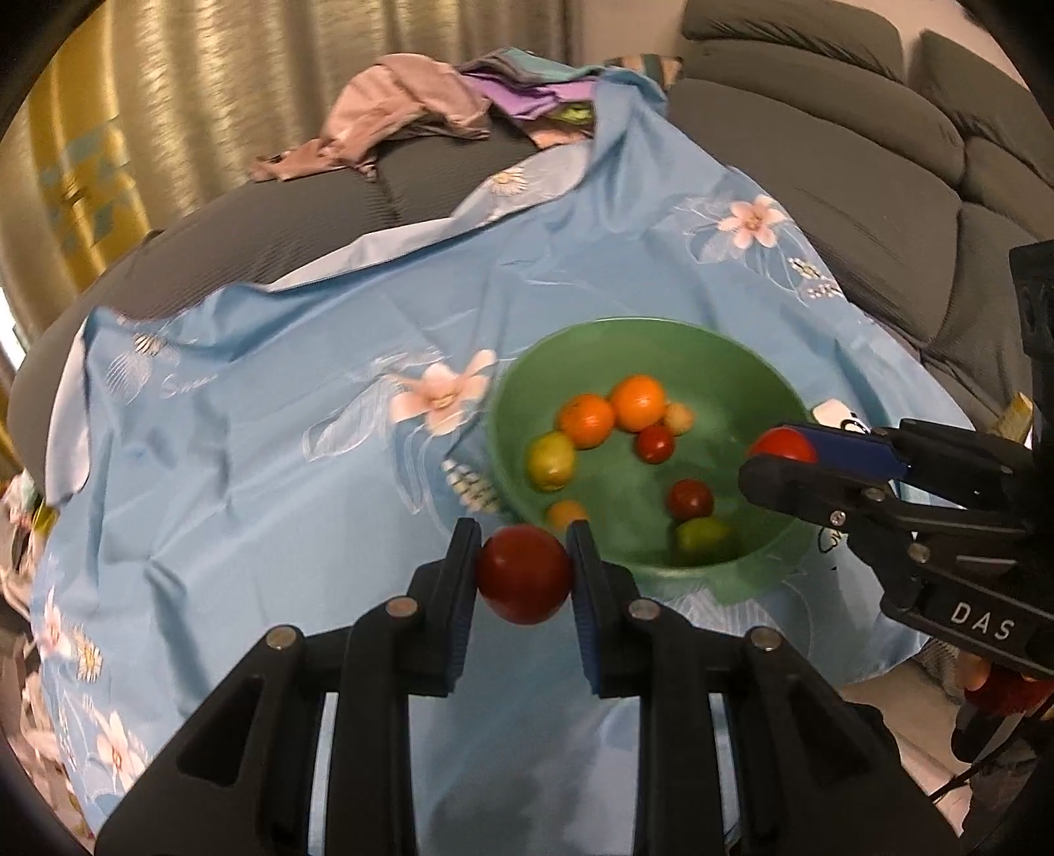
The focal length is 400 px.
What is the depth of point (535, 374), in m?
0.278
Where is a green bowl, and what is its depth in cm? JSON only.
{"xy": [737, 396], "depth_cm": 27.8}
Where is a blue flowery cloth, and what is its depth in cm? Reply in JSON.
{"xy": [257, 459], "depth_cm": 28.8}
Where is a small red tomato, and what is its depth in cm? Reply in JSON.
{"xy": [521, 569], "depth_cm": 9.8}
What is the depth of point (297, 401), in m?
0.358
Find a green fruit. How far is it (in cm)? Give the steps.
Position in the image: (551, 455)
Edges: (551, 432), (551, 491)
Size in the image = 491 − 432 = 59 px
Actual size ≈ 4.0 cm
Distance = focal length × actual size / size in the image = 400 × 4.0 / 59 = 27.1 cm
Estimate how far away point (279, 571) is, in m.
0.248
